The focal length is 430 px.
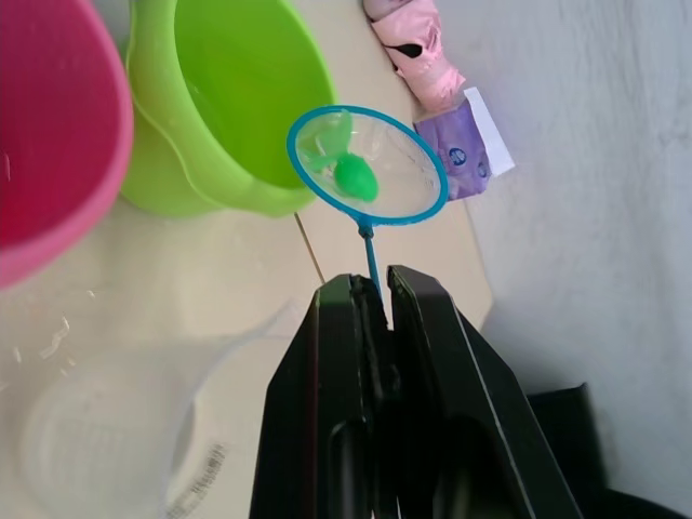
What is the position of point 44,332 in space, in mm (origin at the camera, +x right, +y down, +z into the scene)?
(-126, 32, 175)

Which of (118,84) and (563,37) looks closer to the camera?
(118,84)

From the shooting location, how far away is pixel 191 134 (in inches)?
6.20

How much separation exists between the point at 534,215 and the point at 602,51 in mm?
225

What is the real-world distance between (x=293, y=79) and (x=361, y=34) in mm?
284

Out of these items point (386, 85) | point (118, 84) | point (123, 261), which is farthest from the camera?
point (386, 85)

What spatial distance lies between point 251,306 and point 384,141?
14.0cm

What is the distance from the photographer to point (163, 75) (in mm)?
148

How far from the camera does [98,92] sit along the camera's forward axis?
0.137 m

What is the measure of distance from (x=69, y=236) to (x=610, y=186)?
0.618m

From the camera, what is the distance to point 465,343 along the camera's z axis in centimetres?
6.5

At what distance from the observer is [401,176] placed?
186 mm

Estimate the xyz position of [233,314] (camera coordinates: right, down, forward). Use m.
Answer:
(-0.069, 0.035, 0.260)

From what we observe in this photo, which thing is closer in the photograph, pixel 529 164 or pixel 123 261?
pixel 123 261

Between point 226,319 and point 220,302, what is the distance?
11 millimetres

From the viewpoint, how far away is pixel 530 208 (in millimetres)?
620

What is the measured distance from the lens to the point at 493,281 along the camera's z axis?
707 mm

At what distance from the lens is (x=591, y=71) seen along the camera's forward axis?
1.652 feet

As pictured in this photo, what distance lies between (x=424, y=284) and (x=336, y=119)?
0.419 feet

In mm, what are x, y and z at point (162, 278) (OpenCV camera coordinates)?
(-97, 11, 224)

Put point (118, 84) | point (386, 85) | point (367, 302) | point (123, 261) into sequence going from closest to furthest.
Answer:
point (367, 302)
point (118, 84)
point (123, 261)
point (386, 85)

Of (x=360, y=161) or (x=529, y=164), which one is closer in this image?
(x=360, y=161)

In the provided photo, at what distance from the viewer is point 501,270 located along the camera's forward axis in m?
0.692
